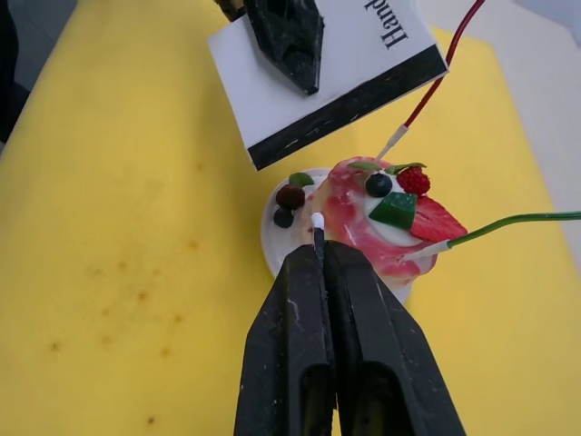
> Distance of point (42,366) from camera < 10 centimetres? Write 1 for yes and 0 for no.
0
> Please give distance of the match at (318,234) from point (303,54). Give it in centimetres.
8.4 centimetres.
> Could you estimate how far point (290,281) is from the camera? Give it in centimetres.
7.5 centimetres.
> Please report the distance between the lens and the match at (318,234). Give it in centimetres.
10.6 centimetres.
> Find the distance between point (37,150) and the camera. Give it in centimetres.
22.1 centimetres.
